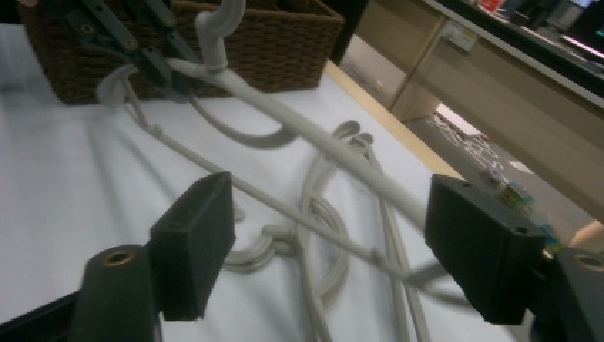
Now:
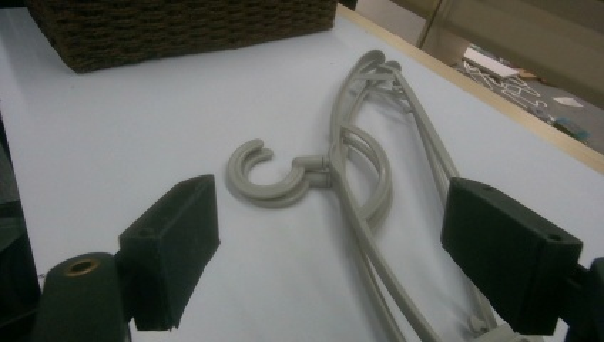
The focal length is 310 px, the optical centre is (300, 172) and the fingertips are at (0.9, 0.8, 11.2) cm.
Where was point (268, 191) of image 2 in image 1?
[238, 257]
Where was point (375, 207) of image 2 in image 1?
[330, 285]
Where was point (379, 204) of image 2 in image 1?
[335, 282]
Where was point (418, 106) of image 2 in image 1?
[382, 179]
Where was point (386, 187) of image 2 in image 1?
[343, 264]
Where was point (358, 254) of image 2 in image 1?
[309, 328]
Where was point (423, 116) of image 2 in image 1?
[386, 189]
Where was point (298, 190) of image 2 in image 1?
[264, 256]
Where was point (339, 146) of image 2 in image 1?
[307, 215]
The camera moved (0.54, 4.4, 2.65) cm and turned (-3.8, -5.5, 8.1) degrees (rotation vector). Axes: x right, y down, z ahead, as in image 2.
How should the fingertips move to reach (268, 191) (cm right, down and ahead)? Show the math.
Same point in image 1: (238, 257)
Lens distortion: small
Without the rotation = (238, 257) rotated by (3.8, 5.5, -8.1) degrees = (280, 240)
Disparity in y = 240 − 191 = 49 px
Pixels from centre = 240 − 172 = 68 px
Depth = (focal length × move down − pixels from centre × move ahead) / disparity = (310 × 4.4 − 68 × 2.65) / 49 = (1364 − 180.2) / 49 = 1183.8 / 49 = 24.2 cm
Right of the camera = (x − centre x) × depth / focal length = (268 − 300) × 24.2 / 310 = -2.5 cm
Down from the camera = (y − centre y) × depth / focal length = (191 − 172) × 24.2 / 310 = 1.5 cm
From the fingertips = (right, down, depth) − fingertips = (-2.5, 1.5, 24.2) − (0.9, 0.8, 11.2) = (-3.4, 0.7, 13.0) cm
If I closed now, would that point be between the fingertips? no
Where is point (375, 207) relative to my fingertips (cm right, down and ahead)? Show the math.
Same point in image 1: (330, 285)
Lens distortion: small
Without the rotation = (330, 285) rotated by (3.8, 5.5, -8.1) degrees = (374, 257)
Disparity in y = 257 − 207 = 50 px
Pixels from centre = 257 − 172 = 85 px
Depth = (focal length × move down − pixels from centre × move ahead) / disparity = (310 × 4.4 − 85 × 2.65) / 50 = (1364 − 225.25) / 50 = 1138.75 / 50 = 22.8 cm
Right of the camera = (x − centre x) × depth / focal length = (375 − 300) × 22.8 / 310 = 5.5 cm
Down from the camera = (y − centre y) × depth / focal length = (207 − 172) × 22.8 / 310 = 2.6 cm
From the fingertips = (right, down, depth) − fingertips = (5.5, 2.6, 22.8) − (0.9, 0.8, 11.2) = (4.6, 1.8, 11.6) cm
If I closed now, would that point be between the fingertips? no
